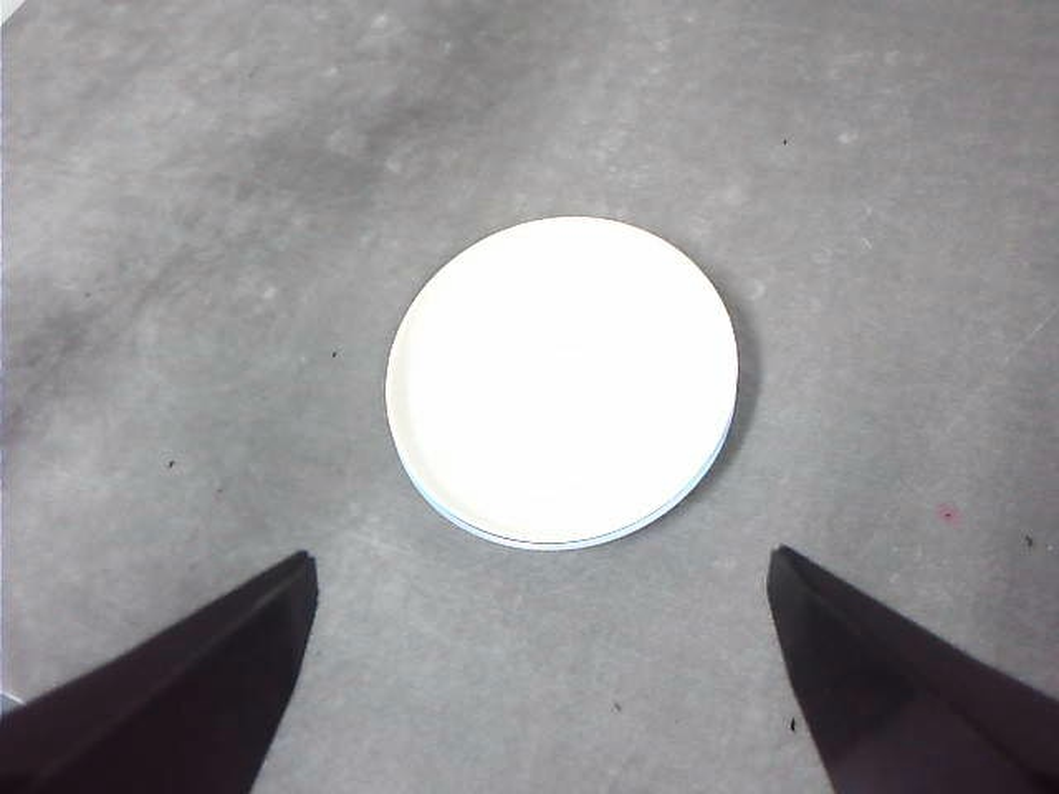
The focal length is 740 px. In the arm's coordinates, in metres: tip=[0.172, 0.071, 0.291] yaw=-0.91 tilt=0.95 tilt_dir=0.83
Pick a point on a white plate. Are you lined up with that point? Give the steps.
White plate: pixel (565, 368)
Where the gripper would land if lowered straight down: (672, 764)
Error right in the image: about -0.046 m
Error up in the image: about 0.219 m
Image right, in the arm's axes = (cos(yaw), sin(yaw)) = (cos(-0.91), sin(-0.91)) = (0.614, -0.790)
Image up, in the arm's axes = (-sin(yaw), cos(yaw)) = (0.790, 0.614)
Move = error right * image right + error up * image up = -0.046 * (0.614, -0.790) + 0.219 * (0.790, 0.614) = (0.145, 0.171) m
Goal = tip + move = (0.172, 0.071) + (0.145, 0.171) = (0.317, 0.242) m
Distance to move = sqrt(0.145^2 + 0.171^2) = 0.224 m
Lined up (within 0.02 m)? 0.224 >= 0.02, so no
